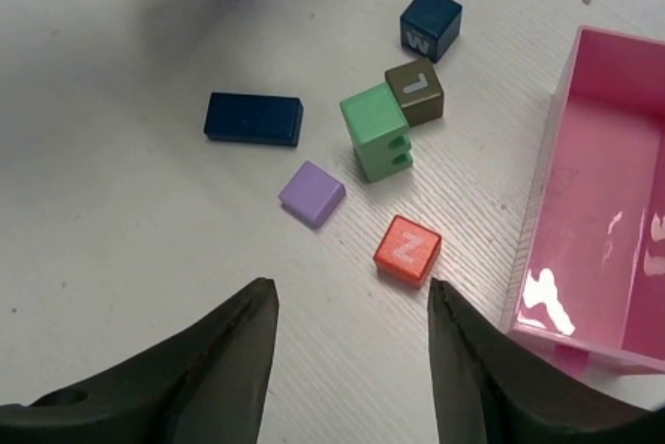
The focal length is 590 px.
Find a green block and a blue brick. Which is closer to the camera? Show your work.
Green block: at (373, 119), depth ≈ 31.9 cm
Blue brick: at (430, 21), depth ≈ 36.6 cm
Depths: 31.9 < 36.6
Closer to the camera: green block
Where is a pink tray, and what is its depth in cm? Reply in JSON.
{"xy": [596, 287], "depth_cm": 34.0}
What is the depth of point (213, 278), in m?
0.363
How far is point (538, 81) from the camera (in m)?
0.382
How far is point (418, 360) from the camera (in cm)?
34.1
